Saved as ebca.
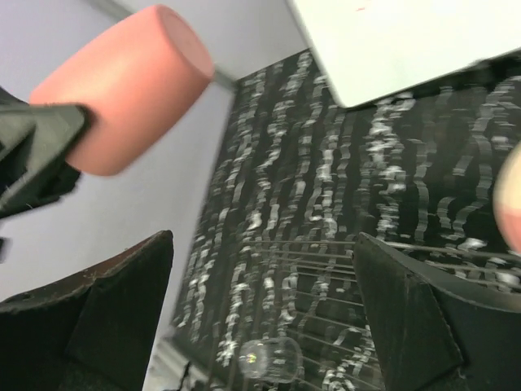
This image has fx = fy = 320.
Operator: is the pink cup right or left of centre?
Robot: left
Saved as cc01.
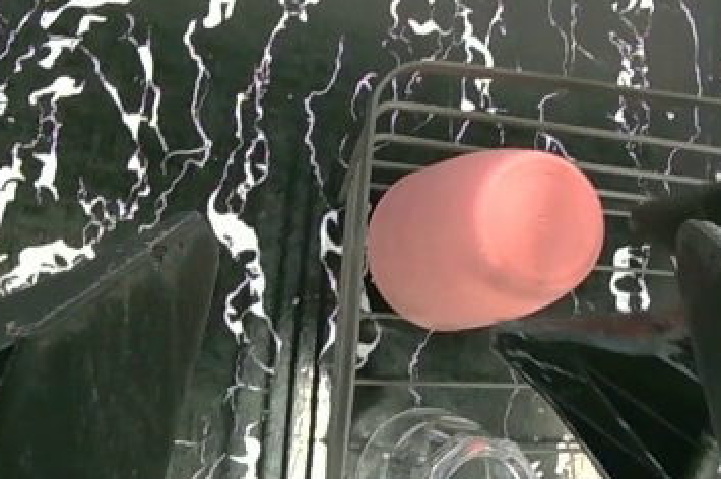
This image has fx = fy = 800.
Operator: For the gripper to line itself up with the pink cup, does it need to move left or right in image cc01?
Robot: right
